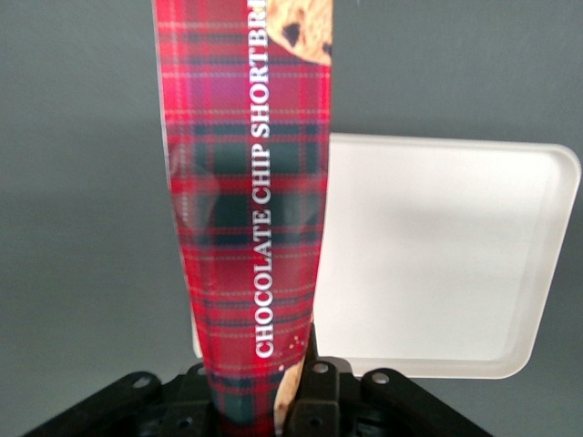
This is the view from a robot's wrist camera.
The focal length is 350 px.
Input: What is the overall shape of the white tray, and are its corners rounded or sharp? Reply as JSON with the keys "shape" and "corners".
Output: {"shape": "rectangular", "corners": "rounded"}
Input: Guess how far the point at <97, 249> is from the lens. I need it in cm.
Output: 36.7 cm.
Input: Looking at this photo, is the point at <433, 238> or the point at <383, 69> farther from where the picture was taken?
Output: The point at <433, 238>.
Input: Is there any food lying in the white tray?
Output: No, the visible part of the white tray is empty.
Input: Would you say the point at <505, 144> sits under 70 cm away from the camera? (Y/N)
Output: Y.
Input: Find the distance between the spot at <250, 208> and the camera. I need it in cm.
Output: 7.7 cm.
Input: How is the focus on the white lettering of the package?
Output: Slightly soft but readable
